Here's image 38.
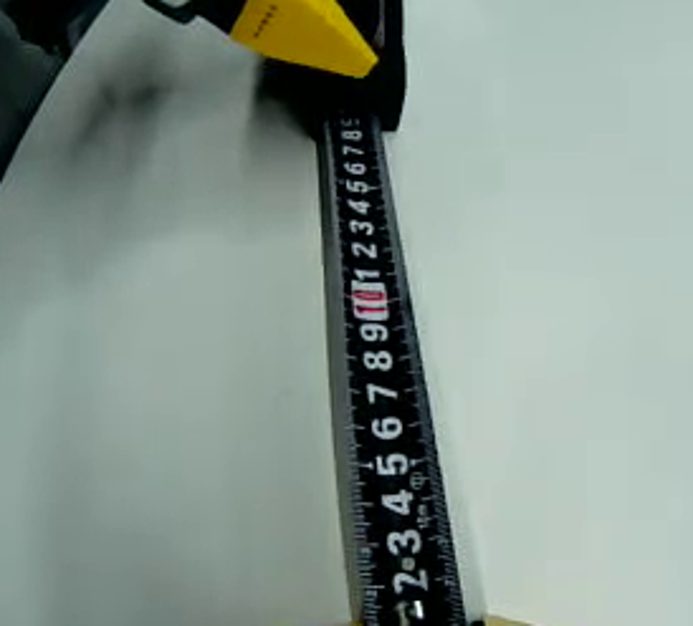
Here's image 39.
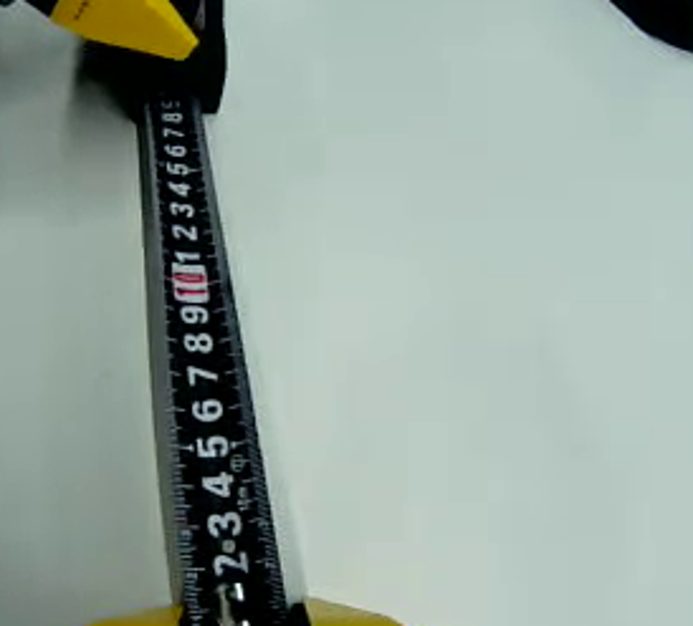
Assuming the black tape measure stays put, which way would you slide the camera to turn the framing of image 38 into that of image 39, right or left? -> Right
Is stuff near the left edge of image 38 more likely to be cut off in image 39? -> Yes
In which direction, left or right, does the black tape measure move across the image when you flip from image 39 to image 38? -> Right
